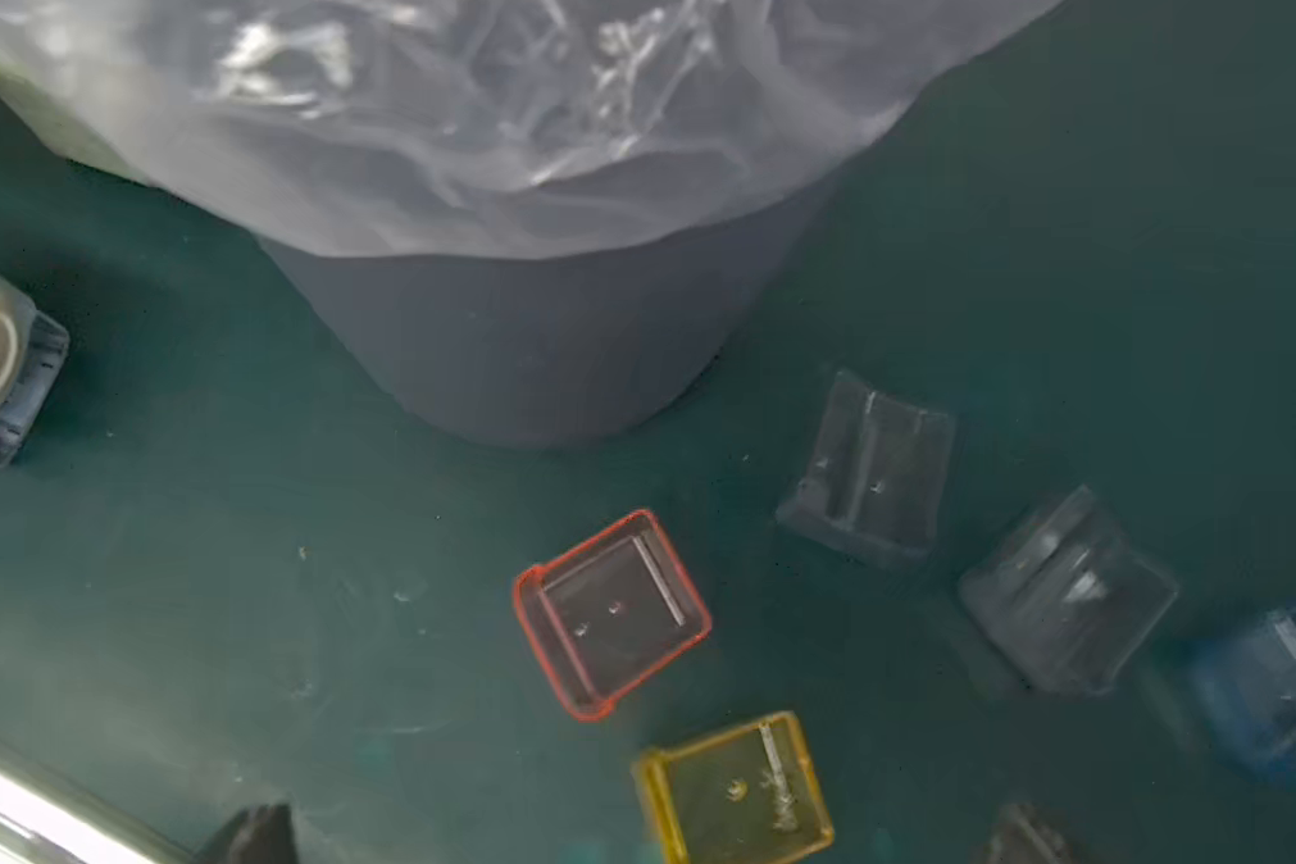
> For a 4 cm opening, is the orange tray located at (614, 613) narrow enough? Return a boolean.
False
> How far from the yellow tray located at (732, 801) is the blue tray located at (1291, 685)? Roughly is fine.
Approx. 25 cm.
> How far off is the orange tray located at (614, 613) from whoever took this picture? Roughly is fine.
Approx. 35 cm.
